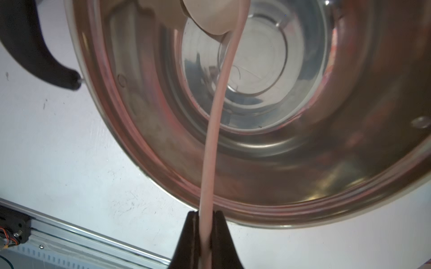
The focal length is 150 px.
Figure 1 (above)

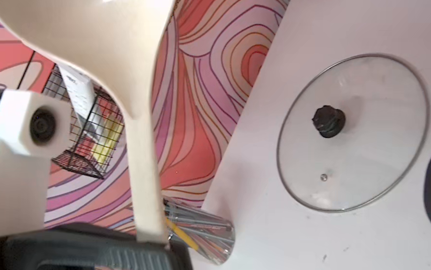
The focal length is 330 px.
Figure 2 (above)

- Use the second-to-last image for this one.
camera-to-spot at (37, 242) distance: 32.2 centimeters
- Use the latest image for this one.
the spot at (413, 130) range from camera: 43.7 centimeters
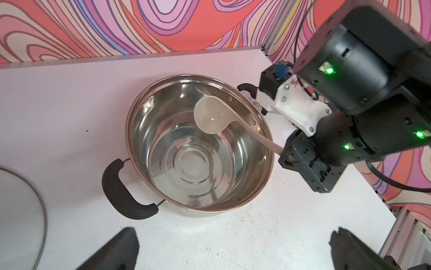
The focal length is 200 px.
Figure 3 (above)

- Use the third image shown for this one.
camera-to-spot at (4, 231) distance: 31.6 centimeters
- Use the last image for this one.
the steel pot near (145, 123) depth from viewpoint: 38.0 centimeters
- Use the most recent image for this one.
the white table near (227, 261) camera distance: 37.4 centimeters
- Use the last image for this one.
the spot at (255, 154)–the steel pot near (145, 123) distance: 22.3 centimeters
